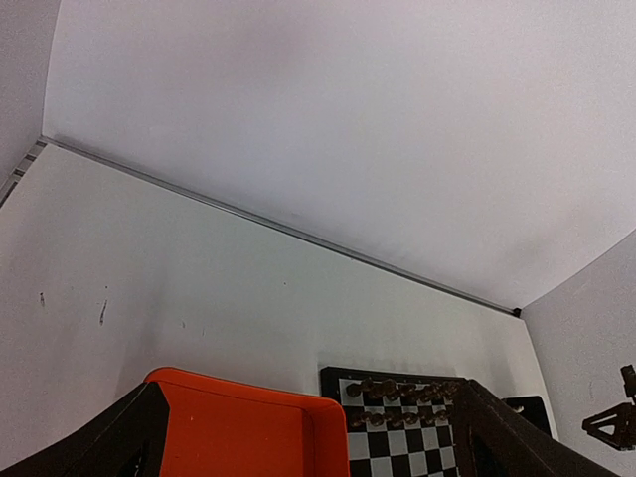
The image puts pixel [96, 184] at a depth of 34.8 cm.
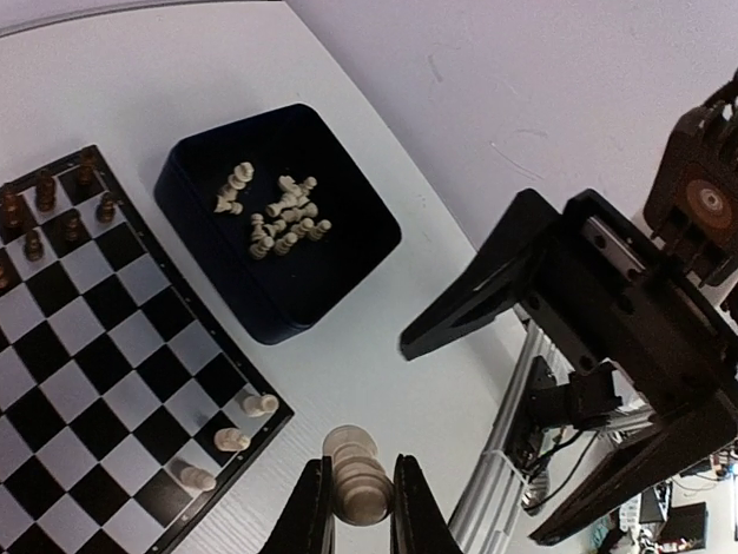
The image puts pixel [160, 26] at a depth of 37.1 cm.
